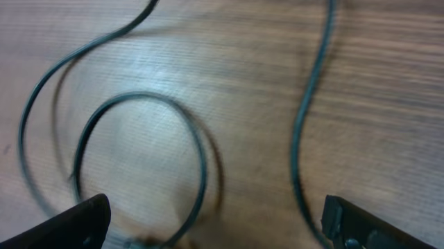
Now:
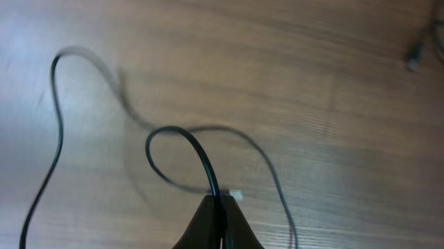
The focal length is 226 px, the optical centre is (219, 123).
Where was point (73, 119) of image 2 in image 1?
out of view
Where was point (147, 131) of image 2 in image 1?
out of view
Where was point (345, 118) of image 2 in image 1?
out of view
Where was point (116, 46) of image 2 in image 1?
[387, 156]
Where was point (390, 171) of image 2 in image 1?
out of view
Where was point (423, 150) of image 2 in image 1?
out of view
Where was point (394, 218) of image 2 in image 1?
out of view
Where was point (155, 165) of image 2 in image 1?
out of view
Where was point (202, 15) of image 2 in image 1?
out of view
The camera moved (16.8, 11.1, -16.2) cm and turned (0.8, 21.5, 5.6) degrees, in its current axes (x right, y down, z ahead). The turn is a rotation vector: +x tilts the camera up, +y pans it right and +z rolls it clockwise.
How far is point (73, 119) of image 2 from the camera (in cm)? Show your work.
In image 1: out of view, so can't triangulate
Depth ≈ 27.8 cm
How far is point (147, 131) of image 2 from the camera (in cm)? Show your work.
In image 1: out of view, so can't triangulate
Depth ≈ 28.8 cm
